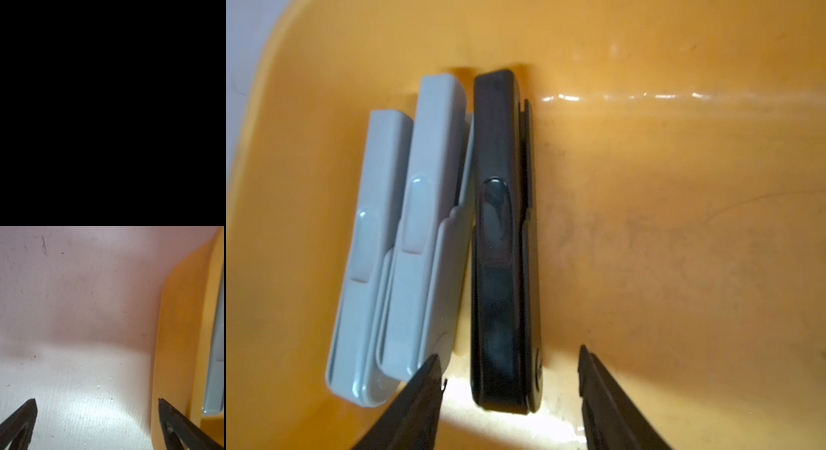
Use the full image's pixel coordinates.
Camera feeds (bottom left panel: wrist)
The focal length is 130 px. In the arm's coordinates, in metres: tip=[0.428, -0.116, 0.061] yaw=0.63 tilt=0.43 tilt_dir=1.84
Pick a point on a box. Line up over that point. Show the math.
Box: at (173, 342)
Going straight down, the gripper lands at: (88, 381)
Gap right in the picture ≈ 0.066 m
Gap up in the picture ≈ 0.045 m
Picture right, in the arm's axes = (cos(yaw), sin(yaw)) = (cos(0.63), sin(0.63)) = (0.808, 0.589)
Picture up, in the arm's axes = (-sin(yaw), cos(yaw)) = (-0.589, 0.808)
Move = gap right × picture right + gap up × picture up = 0.066 × (0.808, 0.589) + 0.045 × (-0.589, 0.808) = (0.027, 0.075) m
Goal = tip + move = (0.428, -0.116) + (0.027, 0.075) = (0.455, -0.041) m
Distance to move = √(0.027² + 0.075²) = 0.080 m
Lined up to begin with (within 0.02 m)? 0.080 ≥ 0.02, so no
